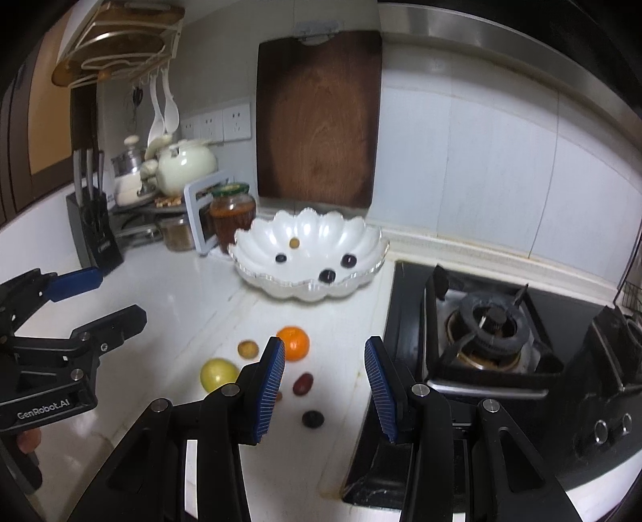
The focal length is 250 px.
Q1. What is the Euclidean distance between the surface at (389, 274) and the surface at (262, 454)?
A1. Estimated: 378 mm.

Q2. What is the Euclidean distance between the surface at (327, 204) and the surface at (428, 91)?
A2. Estimated: 344 mm.

Q3. What is the Euclidean distance between the surface at (332, 155) and the surface at (339, 310)?
A3. Estimated: 308 mm.

Q4. How far away does the surface at (339, 310) sit from the point where this was shot?
A4. Approximately 384 mm.

Q5. Where along the depth axis is the surface at (428, 91), counting from the camera?
A5. Depth: 351 mm.

Q6. the depth at the surface at (415, 230)?
A6. Looks like 526 mm.

Q7. Distance of the surface at (327, 204) from the lens?
A7. About 555 mm.

